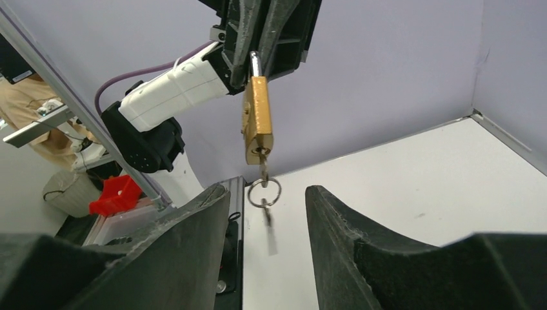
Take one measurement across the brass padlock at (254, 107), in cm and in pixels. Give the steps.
Actual span: about 5.4 cm
Edge pixels: (250, 66), (260, 163)
Span in the image = sqrt((260 - 250)^2 + (163 - 66)^2) = 98 px
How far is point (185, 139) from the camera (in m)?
0.833
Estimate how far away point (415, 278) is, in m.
0.045
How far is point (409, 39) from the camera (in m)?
0.691
